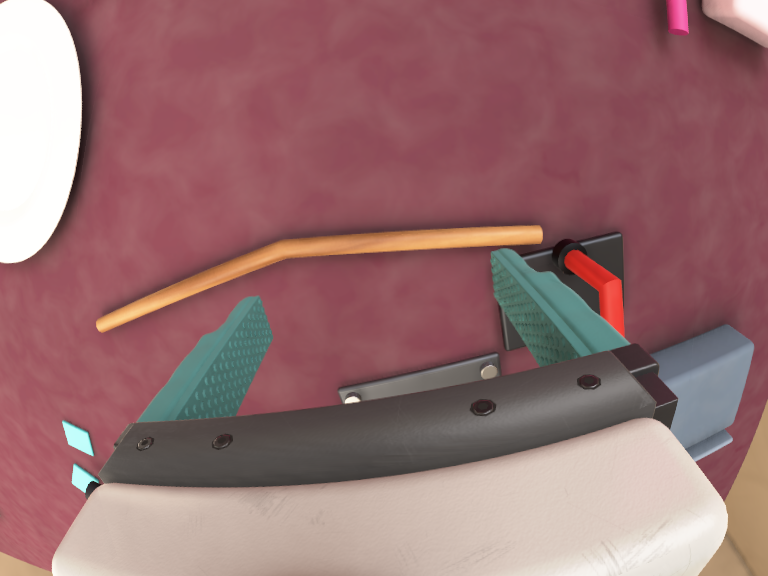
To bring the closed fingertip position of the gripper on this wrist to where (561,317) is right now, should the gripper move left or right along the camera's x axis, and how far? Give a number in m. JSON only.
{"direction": "right", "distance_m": 0.056}

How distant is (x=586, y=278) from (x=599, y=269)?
0.040ft

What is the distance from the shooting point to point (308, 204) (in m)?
0.313

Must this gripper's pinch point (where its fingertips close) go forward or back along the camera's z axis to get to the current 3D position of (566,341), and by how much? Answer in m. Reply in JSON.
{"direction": "back", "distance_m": 0.087}

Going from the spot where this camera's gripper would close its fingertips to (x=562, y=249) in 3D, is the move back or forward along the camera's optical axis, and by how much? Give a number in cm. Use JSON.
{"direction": "forward", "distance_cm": 11.1}

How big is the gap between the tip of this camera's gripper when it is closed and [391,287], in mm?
154

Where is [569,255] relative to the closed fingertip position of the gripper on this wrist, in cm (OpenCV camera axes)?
(15.2, -3.0, 10.6)

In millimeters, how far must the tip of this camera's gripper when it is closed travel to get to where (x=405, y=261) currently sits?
149

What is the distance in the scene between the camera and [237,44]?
0.860 ft

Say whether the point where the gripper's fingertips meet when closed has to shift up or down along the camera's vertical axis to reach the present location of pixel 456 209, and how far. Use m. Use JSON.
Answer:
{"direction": "up", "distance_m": 0.068}

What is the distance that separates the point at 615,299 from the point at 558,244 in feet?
0.270

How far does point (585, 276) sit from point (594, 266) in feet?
0.033

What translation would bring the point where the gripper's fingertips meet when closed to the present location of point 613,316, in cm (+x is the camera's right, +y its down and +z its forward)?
(16.1, 1.6, 5.5)

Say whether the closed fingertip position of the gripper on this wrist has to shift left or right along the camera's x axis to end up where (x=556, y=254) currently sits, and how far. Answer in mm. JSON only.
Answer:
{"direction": "right", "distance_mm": 145}

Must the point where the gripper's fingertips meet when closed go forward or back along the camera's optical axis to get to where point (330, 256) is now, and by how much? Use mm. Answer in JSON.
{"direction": "forward", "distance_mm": 143}

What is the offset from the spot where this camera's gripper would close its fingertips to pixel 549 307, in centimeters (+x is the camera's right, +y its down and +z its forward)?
(5.5, 0.2, -6.9)

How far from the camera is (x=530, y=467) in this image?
0.165 feet

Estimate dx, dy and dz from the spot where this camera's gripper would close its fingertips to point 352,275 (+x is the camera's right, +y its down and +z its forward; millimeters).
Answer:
(-24, -15, 150)

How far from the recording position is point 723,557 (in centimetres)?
119.6

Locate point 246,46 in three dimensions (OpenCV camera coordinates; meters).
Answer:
(-0.110, -0.194, 0.263)
